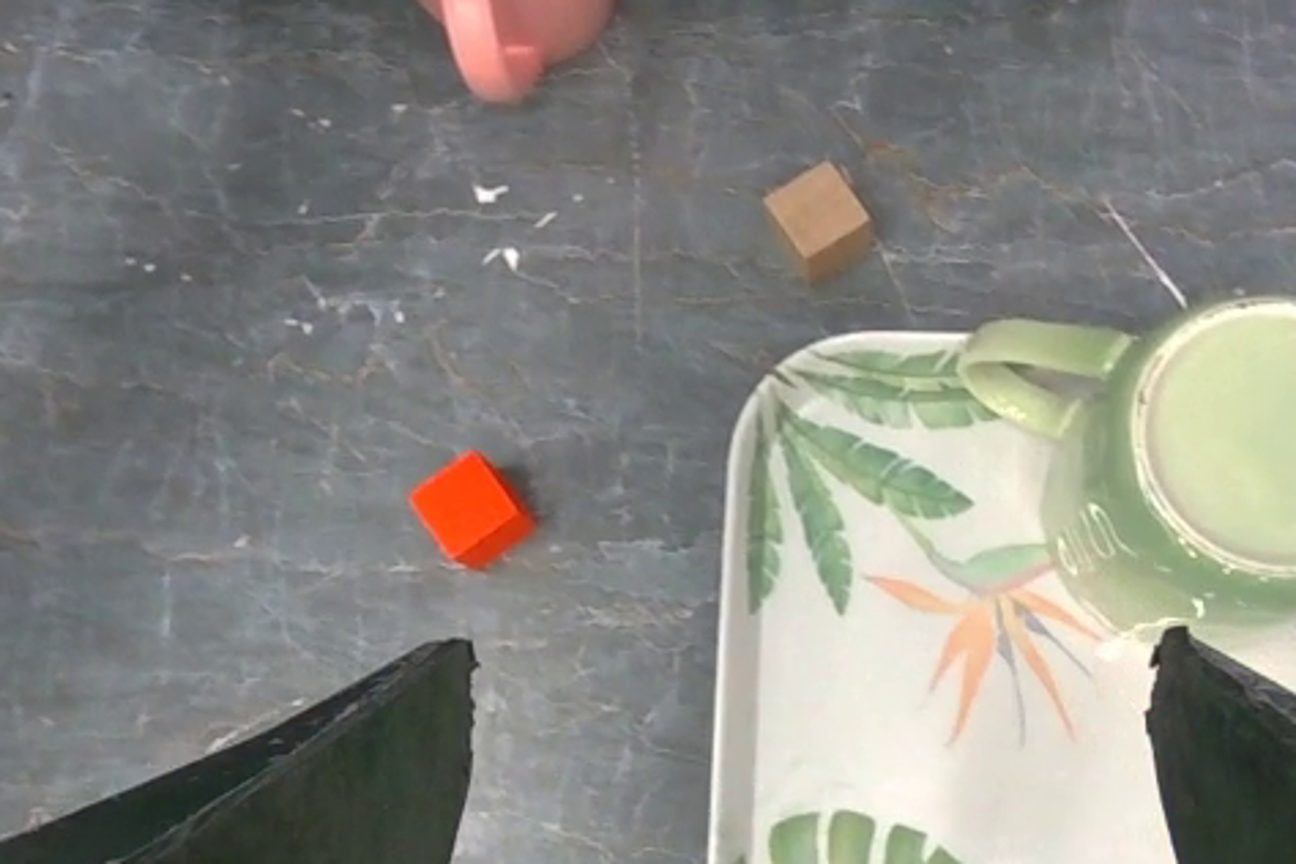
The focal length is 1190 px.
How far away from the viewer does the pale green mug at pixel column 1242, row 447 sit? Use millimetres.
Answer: About 287 millimetres
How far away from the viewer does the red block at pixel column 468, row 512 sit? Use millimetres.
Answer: About 358 millimetres
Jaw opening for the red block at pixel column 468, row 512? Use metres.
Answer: About 0.027 metres
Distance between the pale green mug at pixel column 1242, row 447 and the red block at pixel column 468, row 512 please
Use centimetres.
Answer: About 22.1 centimetres
